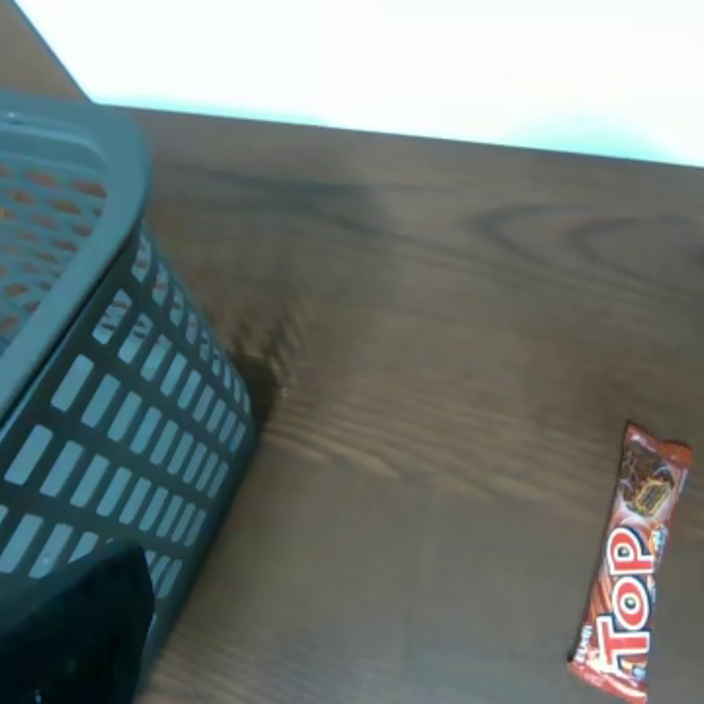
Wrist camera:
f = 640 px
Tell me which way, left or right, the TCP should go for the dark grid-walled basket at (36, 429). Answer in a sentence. Aligning the TCP with the dark grid-walled basket at (36, 429) requires a shift to the left.
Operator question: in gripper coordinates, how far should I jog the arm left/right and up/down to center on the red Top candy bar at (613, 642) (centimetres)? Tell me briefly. You'd move 10.9 cm to the right and 27.9 cm down.
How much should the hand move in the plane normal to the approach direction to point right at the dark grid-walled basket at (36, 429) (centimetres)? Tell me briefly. Move 18.0 cm to the left and 8.0 cm down.
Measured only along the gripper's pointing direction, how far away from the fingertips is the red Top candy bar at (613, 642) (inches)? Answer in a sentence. Along where the gripper points, the separation between its tips and the red Top candy bar at (613, 642) is 8.5 in.
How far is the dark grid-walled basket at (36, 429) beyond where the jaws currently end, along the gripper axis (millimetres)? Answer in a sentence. The forward offset of the dark grid-walled basket at (36, 429) from the gripper's fingertips along the tool axis is 163 mm.
